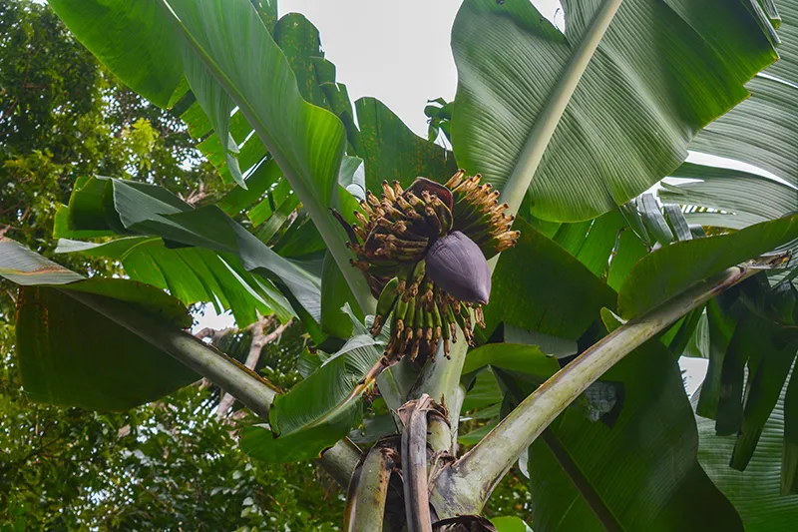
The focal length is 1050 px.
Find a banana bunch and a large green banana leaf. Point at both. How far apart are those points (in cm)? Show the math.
Banana bunch: pixel (429, 260), depth: about 210.8 cm
Large green banana leaf: pixel (189, 232), depth: about 242.0 cm
Offset in the image plane: about 54.6 cm
Depth offset = 242.0 - 210.8 = 31.2 cm
Straight-line distance = sqrt(offset in the image plane^2 + depth offset^2) = sqrt(54.6^2 + 31.2^2) = 62.9 cm
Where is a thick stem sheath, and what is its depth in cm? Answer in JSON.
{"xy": [562, 395], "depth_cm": 208.8}
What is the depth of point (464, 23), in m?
2.866
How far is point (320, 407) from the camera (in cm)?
188.9
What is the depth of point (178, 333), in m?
2.317
